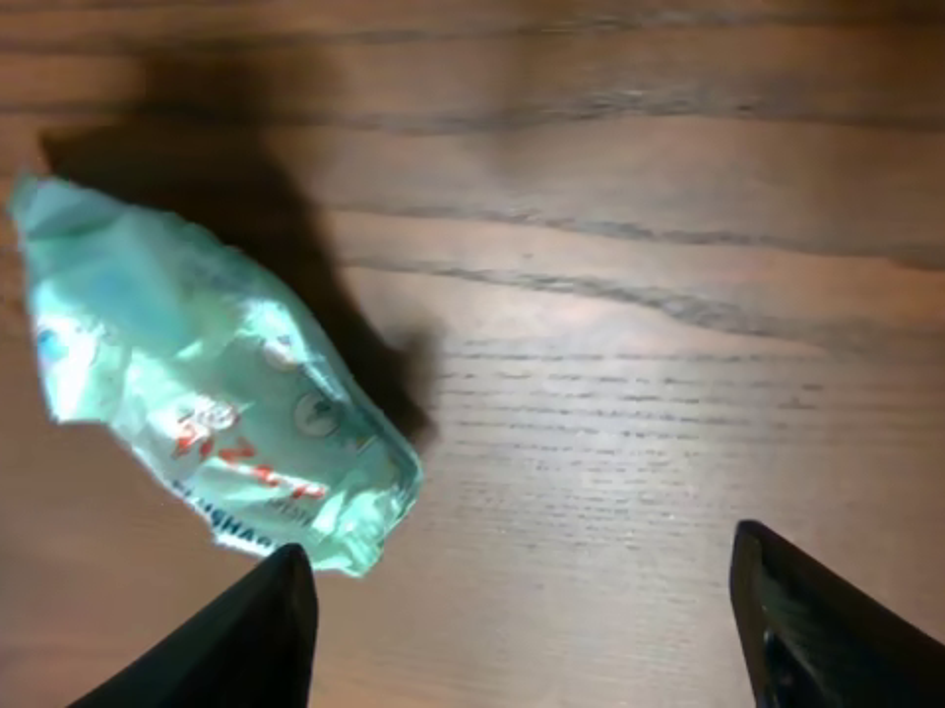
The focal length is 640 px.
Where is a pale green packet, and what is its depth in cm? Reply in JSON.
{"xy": [188, 356], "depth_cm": 13.0}
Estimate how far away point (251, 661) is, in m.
0.074
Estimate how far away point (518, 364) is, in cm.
15.4
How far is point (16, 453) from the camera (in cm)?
22.1
